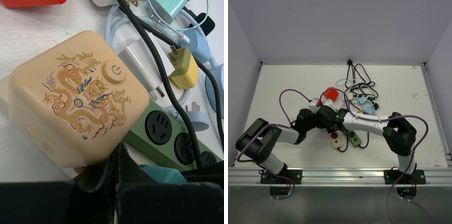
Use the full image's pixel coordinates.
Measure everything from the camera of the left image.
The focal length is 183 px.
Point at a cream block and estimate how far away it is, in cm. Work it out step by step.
Location: (72, 97)
Endpoints: (36, 56), (115, 147)
Span in the image = √((115 − 36)² + (147 − 56)²) = 121 px
Physical span ≈ 5.9 cm
Depth = focal length × physical span / span in the image = 183 × 5.9 / 121 = 8.9 cm
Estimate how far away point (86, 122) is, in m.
0.085
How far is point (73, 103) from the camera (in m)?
0.084
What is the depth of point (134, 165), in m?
0.093
